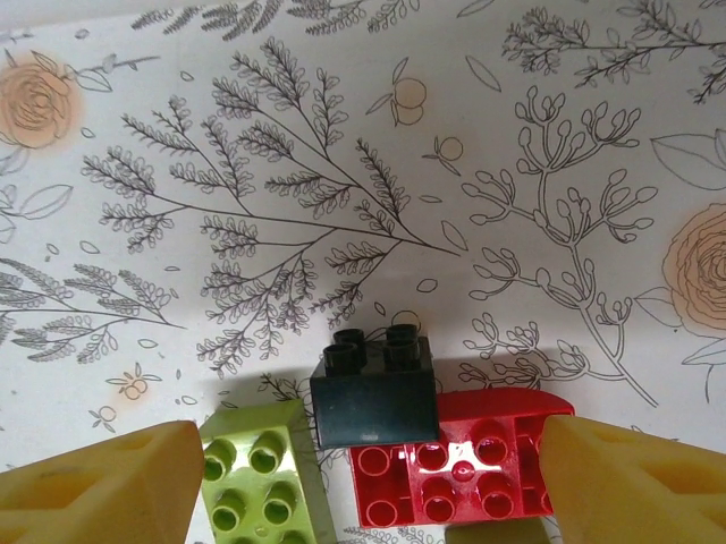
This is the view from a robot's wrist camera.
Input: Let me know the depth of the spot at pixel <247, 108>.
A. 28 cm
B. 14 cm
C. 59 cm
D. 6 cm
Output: B
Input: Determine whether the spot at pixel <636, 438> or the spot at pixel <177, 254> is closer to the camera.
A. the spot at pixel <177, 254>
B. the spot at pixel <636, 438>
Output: B
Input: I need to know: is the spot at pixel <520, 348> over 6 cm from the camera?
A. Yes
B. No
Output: A
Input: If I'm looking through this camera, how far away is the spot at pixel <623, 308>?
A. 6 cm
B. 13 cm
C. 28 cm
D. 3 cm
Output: B
